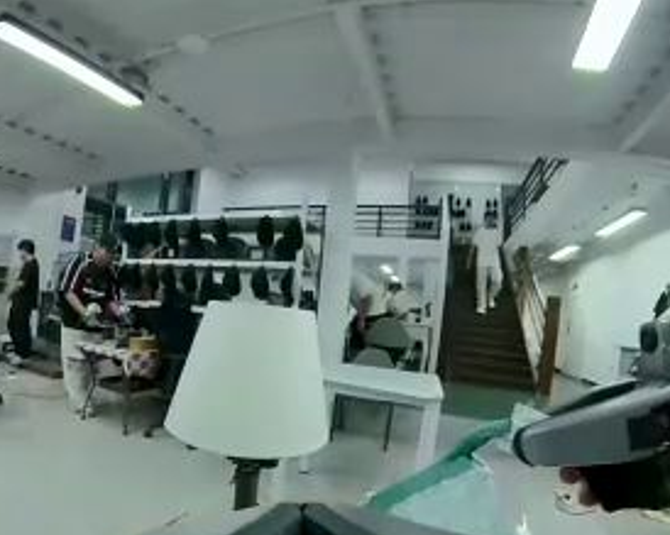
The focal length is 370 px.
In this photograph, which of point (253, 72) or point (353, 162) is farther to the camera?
point (353, 162)

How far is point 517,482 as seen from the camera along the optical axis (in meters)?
2.285

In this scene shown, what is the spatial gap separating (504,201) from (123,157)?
5.176m

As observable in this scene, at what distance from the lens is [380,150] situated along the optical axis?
3542mm

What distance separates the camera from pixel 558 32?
6.760 ft

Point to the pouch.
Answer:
[460,472]

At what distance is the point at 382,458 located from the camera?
2.663 metres

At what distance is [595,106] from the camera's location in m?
2.733

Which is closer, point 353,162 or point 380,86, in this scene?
point 380,86

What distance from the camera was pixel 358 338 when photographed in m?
3.755

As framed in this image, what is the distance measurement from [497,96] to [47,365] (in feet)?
18.370

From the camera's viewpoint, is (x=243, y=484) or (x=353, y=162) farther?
(x=353, y=162)

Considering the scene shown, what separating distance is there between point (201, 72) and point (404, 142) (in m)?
1.895

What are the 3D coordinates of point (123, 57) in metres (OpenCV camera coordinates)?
(-1.616, -1.730, 2.520)

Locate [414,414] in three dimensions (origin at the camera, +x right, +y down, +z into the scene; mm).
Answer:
(918, 1625, 3905)

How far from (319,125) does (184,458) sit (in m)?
3.261

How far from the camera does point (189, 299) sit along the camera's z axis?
3137 millimetres

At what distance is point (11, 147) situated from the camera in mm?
3747
